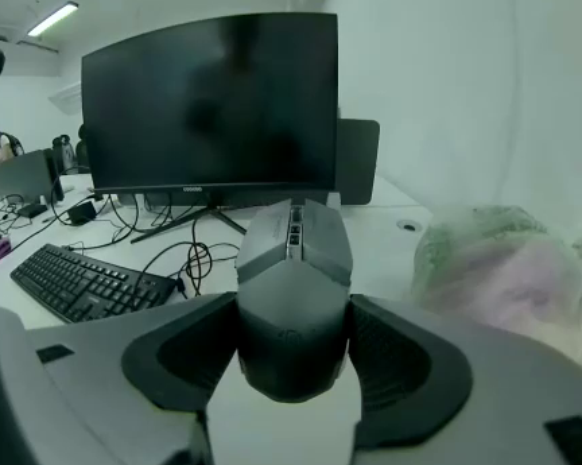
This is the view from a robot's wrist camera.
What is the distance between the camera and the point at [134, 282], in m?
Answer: 0.295 meters
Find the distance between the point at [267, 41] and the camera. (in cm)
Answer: 27.6 centimeters
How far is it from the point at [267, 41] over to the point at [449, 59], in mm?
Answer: 545 millimeters
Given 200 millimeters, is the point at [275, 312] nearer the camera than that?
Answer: yes
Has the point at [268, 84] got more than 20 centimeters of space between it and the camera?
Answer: yes
